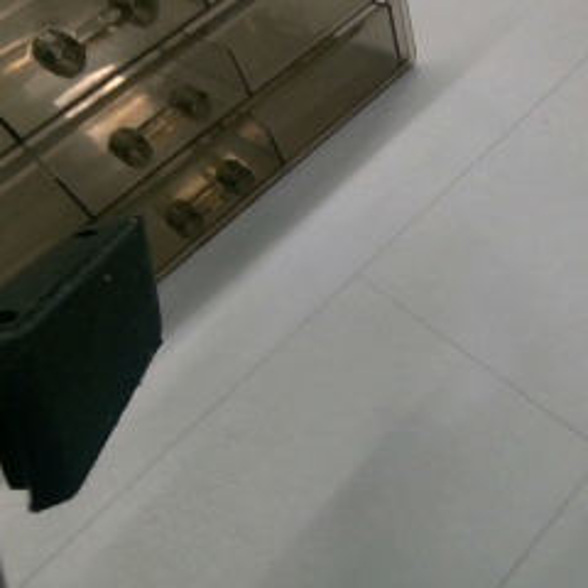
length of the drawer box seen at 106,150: 67 mm
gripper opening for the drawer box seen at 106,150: 26 mm
